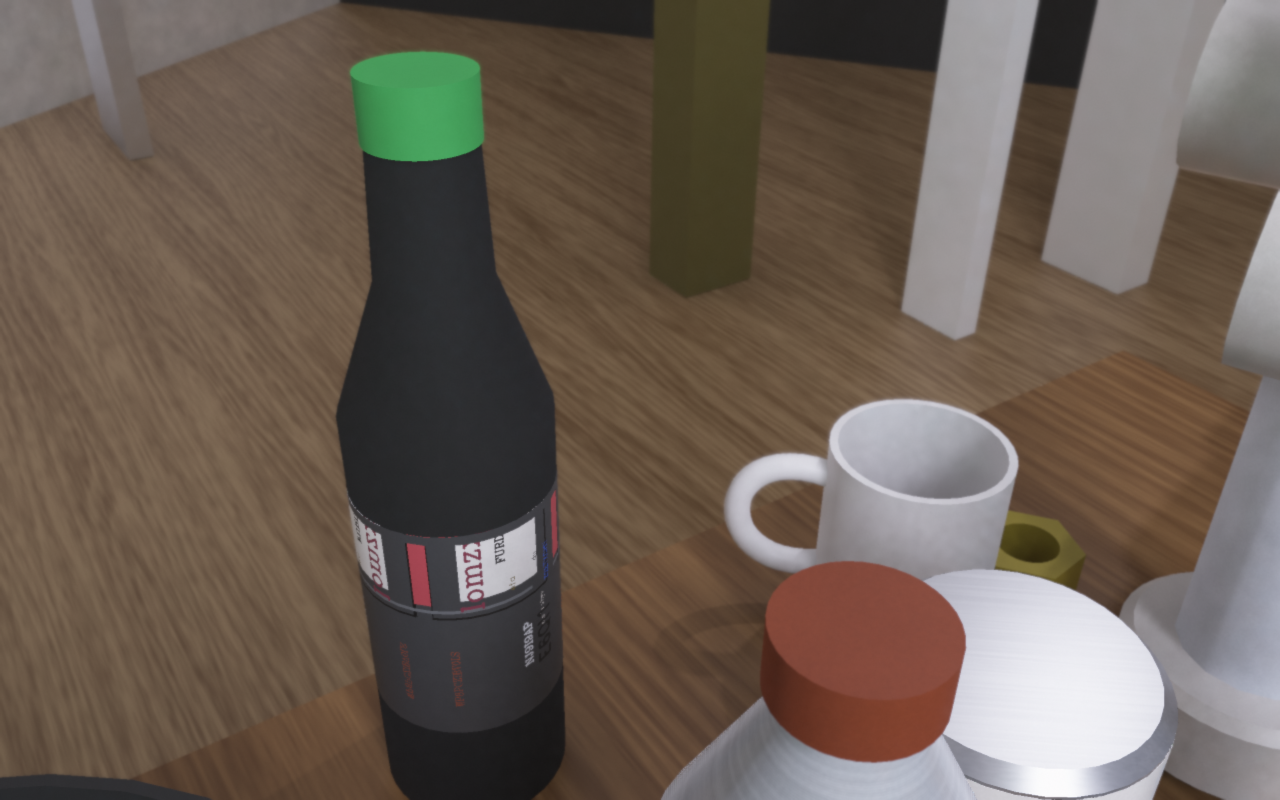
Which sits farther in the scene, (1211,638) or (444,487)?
(1211,638)

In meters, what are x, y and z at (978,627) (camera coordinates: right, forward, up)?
(0.084, 0.284, -0.057)

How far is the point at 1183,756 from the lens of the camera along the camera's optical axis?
0.37 m

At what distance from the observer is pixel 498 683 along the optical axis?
336 millimetres

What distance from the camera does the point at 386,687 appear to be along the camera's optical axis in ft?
1.14

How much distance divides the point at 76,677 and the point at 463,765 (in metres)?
1.06

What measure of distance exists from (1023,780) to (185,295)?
1.98 m

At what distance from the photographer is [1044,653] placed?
27.6cm

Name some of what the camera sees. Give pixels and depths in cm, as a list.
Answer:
- bottle (449, 456): 29.1 cm

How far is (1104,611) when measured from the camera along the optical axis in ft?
0.95

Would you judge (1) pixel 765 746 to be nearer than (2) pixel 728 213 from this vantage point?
Yes

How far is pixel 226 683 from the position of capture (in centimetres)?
122.5

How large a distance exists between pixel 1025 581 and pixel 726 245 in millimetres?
1733

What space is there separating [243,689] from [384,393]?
1043mm

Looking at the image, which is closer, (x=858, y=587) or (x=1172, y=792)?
(x=858, y=587)

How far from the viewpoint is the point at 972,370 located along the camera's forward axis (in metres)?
1.81

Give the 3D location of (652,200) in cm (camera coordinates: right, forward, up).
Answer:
(2.2, 200.0, 35.1)

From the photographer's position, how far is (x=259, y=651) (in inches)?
49.83
